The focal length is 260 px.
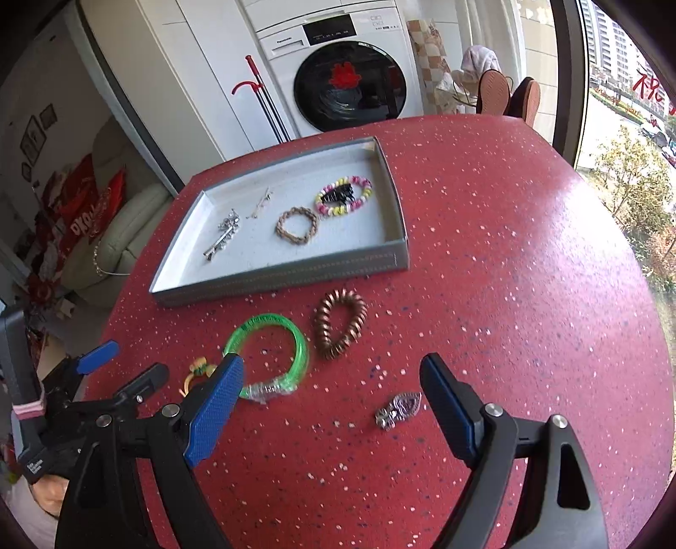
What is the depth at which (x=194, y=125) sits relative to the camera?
0.778 metres

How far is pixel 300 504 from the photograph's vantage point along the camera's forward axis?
13.4 centimetres

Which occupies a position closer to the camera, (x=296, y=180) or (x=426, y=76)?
(x=296, y=180)

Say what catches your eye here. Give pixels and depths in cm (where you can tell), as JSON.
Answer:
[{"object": "small silver pendant", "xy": [399, 409], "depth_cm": 15.4}, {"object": "green translucent bangle", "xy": [271, 359]}, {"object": "brown spiral hair tie", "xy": [340, 323]}]

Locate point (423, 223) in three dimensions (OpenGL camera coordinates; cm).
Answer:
(9.3, 6.6, -24.5)

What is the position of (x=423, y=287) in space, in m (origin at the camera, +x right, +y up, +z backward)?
(0.076, 0.000, -0.205)

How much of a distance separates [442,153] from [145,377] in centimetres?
42.2

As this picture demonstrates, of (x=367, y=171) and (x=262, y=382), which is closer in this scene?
(x=262, y=382)

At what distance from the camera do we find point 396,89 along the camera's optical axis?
0.875 m

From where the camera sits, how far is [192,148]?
0.867 m

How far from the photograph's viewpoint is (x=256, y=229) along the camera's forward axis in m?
0.313

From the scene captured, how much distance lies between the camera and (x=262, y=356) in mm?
213

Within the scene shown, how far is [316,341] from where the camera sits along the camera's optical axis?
207mm

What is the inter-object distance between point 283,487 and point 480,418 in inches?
6.03

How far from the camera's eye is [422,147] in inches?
12.94

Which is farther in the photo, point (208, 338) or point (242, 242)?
point (242, 242)

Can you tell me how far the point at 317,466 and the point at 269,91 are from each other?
1.294 metres

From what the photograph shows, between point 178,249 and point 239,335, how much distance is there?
0.193 m
